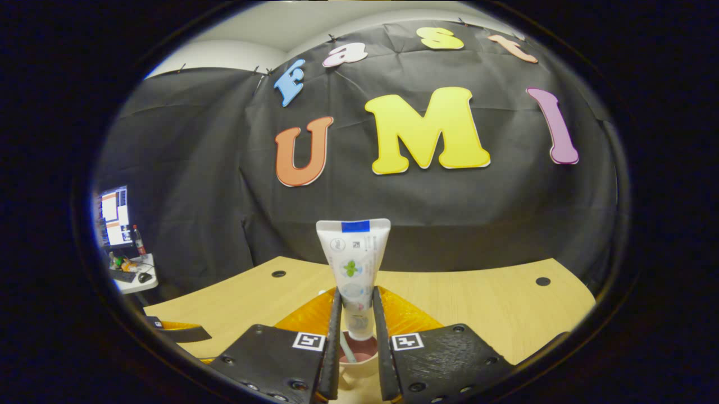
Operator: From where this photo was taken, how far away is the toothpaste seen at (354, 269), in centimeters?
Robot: 11 cm
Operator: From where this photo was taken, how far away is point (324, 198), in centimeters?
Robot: 60 cm
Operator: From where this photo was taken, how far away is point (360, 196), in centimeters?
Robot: 55 cm
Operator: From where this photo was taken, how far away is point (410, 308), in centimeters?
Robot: 9 cm
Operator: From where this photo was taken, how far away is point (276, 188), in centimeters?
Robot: 72 cm
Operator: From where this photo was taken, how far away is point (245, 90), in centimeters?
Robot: 86 cm
